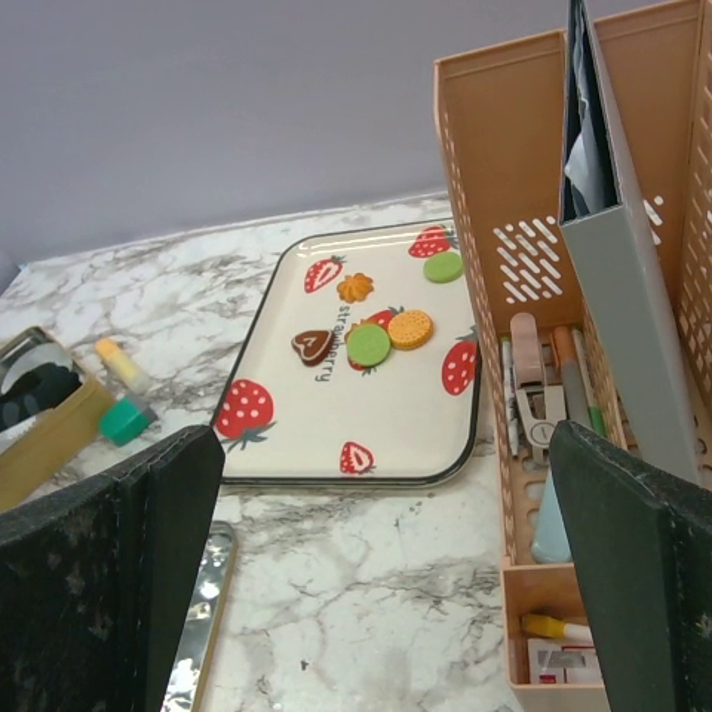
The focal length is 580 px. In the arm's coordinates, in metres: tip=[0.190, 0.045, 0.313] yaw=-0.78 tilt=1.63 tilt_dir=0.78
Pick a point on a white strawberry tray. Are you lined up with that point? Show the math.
White strawberry tray: pixel (335, 422)
Where the gripper would land if lowered straight down: (501, 674)
Gap right in the image ~ -0.139 m
Gap up in the image ~ 0.250 m
Image right, in the arm's axes = (cos(yaw), sin(yaw)) = (cos(-0.78), sin(-0.78)) = (0.711, -0.703)
Image up, in the arm's axes = (-sin(yaw), cos(yaw)) = (0.703, 0.711)
Move = gap right * image right + gap up * image up = -0.139 * (0.711, -0.703) + 0.250 * (0.703, 0.711) = (0.077, 0.275) m
Goal = tip + move = (0.190, 0.045) + (0.077, 0.275) = (0.267, 0.320) m
Length of the move = sqrt(0.077**2 + 0.275**2) = 0.286 m
Lined up (within 0.02 m)? 0.286 >= 0.02, so no
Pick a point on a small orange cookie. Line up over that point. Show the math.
Small orange cookie: pixel (413, 327)
Where the gripper would land if lowered straight down: (501, 674)
Gap right in the image ~ -0.059 m
Gap up in the image ~ 0.345 m
Image right, in the arm's axes = (cos(yaw), sin(yaw)) = (cos(-0.78), sin(-0.78)) = (0.711, -0.703)
Image up, in the arm's axes = (-sin(yaw), cos(yaw)) = (0.703, 0.711)
Move = gap right * image right + gap up * image up = -0.059 * (0.711, -0.703) + 0.345 * (0.703, 0.711) = (0.201, 0.287) m
Goal = tip + move = (0.190, 0.045) + (0.201, 0.287) = (0.391, 0.332) m
Length of the move = sqrt(0.201**2 + 0.287**2) = 0.350 m
Lined up before the move (within 0.02 m)? 0.350 >= 0.02, so no
